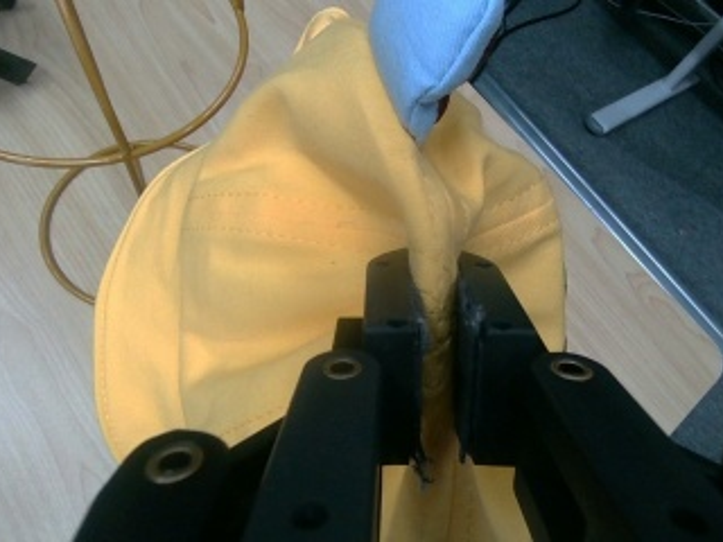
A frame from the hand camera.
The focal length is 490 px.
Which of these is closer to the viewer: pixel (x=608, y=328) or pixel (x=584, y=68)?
pixel (x=608, y=328)
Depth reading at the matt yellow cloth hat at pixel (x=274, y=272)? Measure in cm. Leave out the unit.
13.7
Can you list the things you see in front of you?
I see a yellow cloth hat, a light blue fabric item, a curved gold-coloured metal frame, a grey metal leg, a wood-look floor, a dark carpet and my black gripper.
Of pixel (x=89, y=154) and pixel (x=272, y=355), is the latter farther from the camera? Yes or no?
no
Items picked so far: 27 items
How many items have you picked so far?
I have picked 27 items so far.
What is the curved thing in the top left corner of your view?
A thin, gold-coloured metal stand or frame
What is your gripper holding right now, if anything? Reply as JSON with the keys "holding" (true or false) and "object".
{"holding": true, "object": "yellow cloth hat"}
